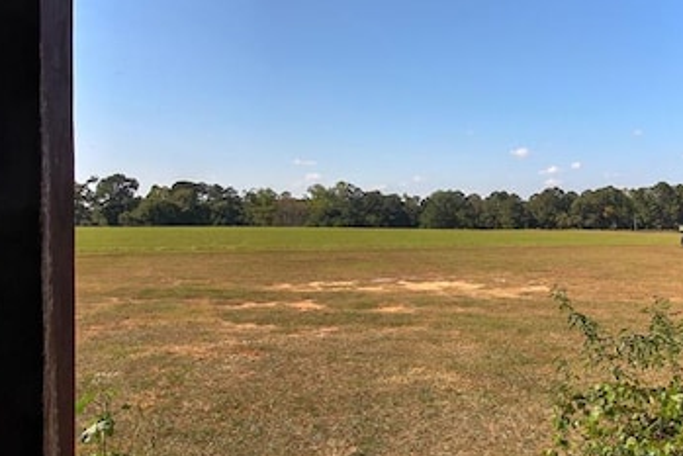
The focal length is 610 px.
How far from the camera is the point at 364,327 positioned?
9735mm

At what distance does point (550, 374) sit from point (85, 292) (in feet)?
38.9

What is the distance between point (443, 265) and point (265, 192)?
22.6 meters

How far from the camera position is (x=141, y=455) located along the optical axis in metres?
4.57

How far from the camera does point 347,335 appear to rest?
9.14 metres

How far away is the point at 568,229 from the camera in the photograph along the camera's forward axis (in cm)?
4315

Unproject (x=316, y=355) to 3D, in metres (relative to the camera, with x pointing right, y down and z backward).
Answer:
(-0.29, 1.61, -7.78)

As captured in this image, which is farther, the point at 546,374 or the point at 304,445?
the point at 546,374

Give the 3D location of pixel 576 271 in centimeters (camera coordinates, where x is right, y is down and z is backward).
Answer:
(719, 132, -1786)

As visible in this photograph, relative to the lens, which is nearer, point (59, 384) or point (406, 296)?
point (59, 384)

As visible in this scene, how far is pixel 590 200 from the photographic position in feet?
142

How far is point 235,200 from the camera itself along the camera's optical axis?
32.9m

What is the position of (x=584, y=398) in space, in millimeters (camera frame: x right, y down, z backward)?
(1123, 787, -2700)

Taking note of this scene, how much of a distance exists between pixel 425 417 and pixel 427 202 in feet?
128

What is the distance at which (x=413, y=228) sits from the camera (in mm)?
42713

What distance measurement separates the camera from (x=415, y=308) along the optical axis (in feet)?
38.4

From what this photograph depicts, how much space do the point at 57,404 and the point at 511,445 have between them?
3.70 m

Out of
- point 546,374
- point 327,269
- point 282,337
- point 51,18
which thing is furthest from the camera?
point 327,269

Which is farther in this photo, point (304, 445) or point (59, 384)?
point (304, 445)

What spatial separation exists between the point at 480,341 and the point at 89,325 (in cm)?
633

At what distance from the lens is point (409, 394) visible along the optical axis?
19.3 ft

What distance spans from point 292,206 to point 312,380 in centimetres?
3564

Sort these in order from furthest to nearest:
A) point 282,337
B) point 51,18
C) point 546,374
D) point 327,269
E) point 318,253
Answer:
1. point 318,253
2. point 327,269
3. point 282,337
4. point 546,374
5. point 51,18
